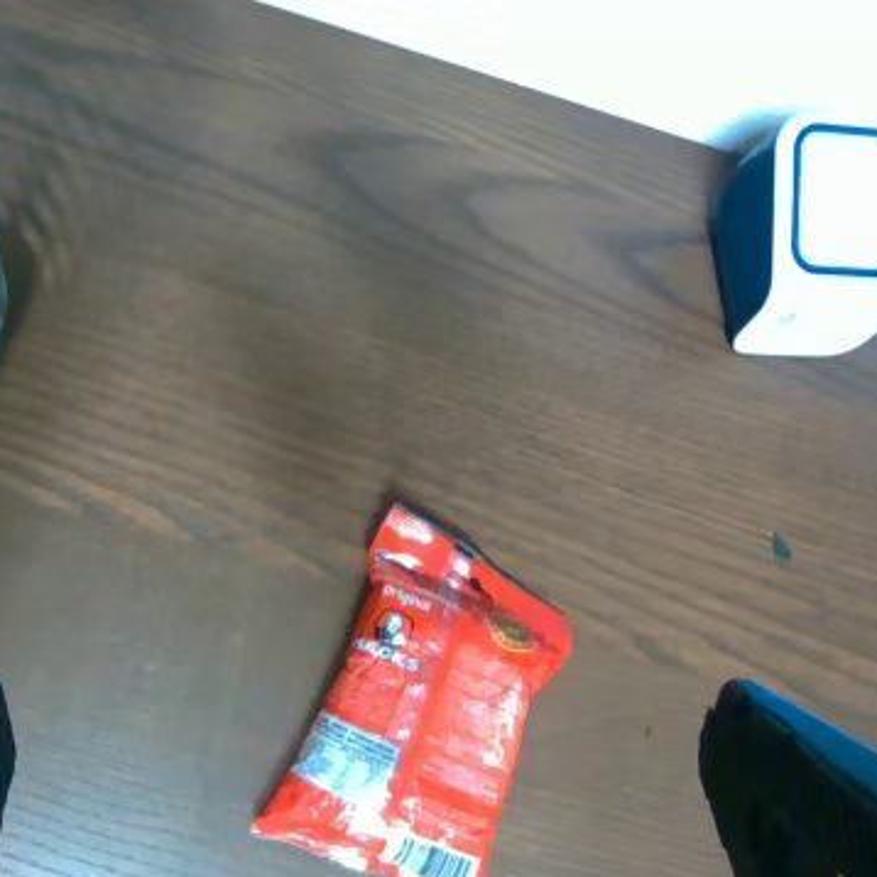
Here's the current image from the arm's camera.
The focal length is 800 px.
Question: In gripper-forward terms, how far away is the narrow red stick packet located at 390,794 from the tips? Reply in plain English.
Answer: The along-axis distance from the fingertips to the narrow red stick packet located at 390,794 works out to 0.182 m.

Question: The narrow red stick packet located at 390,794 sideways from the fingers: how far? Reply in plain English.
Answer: Measured sideways from the fingers, the position of the narrow red stick packet located at 390,794 is 0.018 m to the right.

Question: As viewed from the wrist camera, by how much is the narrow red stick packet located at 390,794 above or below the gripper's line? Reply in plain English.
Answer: The up/down move of the end effector in its own frame that lines it up with the narrow red stick packet located at 390,794 is 0.230 m down.

